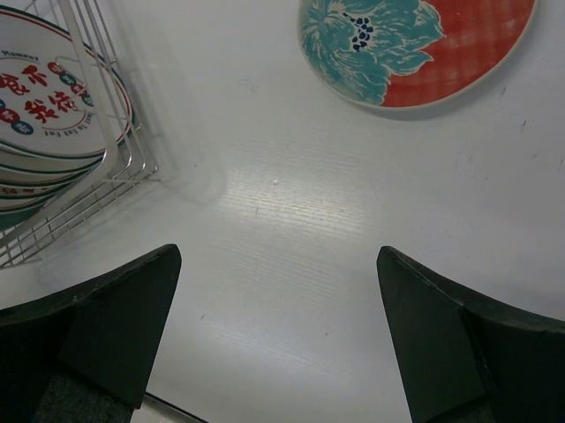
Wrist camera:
**Question:** how far is the floral plate at (415, 44) in front of gripper along the direction its pointing
**Answer:** approximately 247 mm

**Question:** If I wanted my jaws lined up with the floral plate at (415, 44), how far would I slide sideways?
**Answer:** 122 mm right

